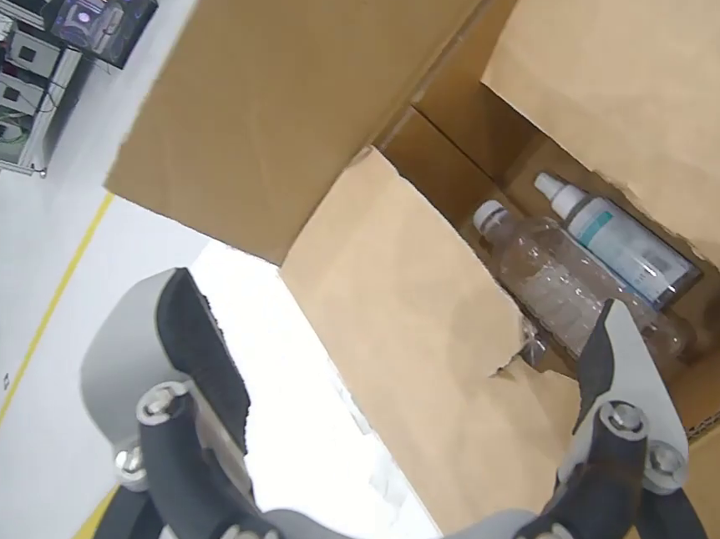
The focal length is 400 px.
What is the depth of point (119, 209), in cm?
215.7
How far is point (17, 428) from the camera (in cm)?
266.1
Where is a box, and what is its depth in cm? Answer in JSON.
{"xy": [342, 36], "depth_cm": 24.5}
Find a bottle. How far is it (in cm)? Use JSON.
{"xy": [625, 244], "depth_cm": 29.9}
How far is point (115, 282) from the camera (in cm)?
208.5
